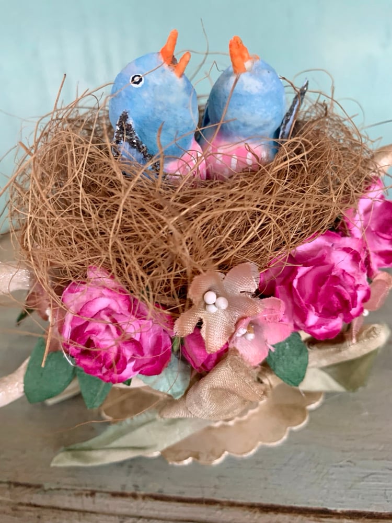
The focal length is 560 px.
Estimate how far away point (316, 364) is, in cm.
18.1
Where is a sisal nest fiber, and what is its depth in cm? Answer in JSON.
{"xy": [174, 214], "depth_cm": 12.3}
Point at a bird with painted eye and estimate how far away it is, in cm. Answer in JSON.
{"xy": [158, 113], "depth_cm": 13.1}
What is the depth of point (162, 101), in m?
0.130
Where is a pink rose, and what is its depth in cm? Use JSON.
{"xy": [113, 330], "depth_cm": 12.9}
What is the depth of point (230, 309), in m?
0.130
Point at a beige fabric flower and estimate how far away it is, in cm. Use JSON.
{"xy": [220, 304], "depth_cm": 12.6}
